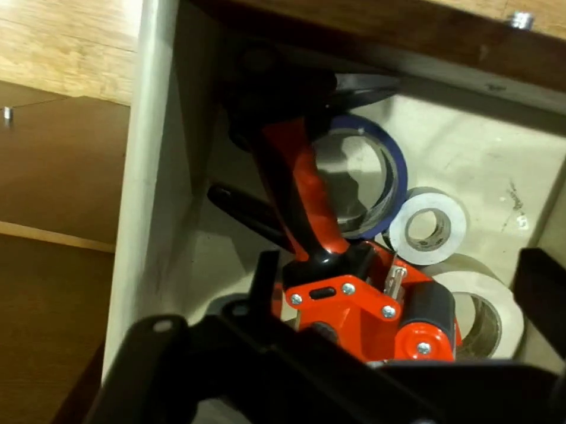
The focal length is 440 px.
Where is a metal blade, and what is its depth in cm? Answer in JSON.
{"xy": [367, 83], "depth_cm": 30.7}
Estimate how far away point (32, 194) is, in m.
0.438
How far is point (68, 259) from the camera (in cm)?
35.7
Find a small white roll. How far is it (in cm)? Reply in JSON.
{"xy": [452, 232], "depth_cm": 33.5}
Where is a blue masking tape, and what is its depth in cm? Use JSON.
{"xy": [398, 172], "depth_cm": 31.2}
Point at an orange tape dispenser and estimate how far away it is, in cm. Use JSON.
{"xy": [342, 312], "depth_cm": 27.5}
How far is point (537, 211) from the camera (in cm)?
35.3
